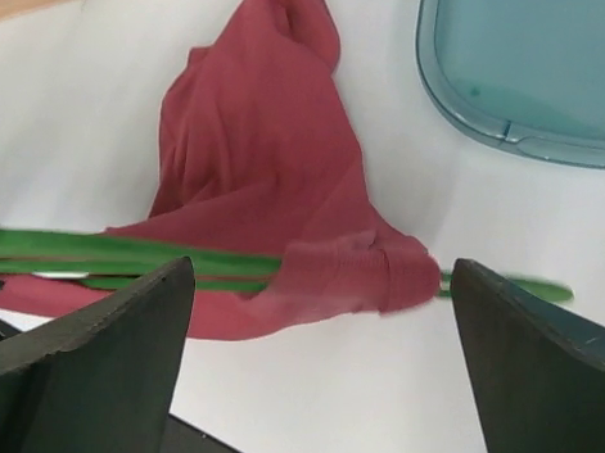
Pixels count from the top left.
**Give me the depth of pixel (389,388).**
roughly 42.9 cm

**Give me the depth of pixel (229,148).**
roughly 41.8 cm

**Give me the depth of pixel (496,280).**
roughly 12.0 cm

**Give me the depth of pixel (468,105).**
roughly 35.9 cm

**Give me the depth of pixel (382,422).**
roughly 42.8 cm

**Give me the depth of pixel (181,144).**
roughly 42.9 cm

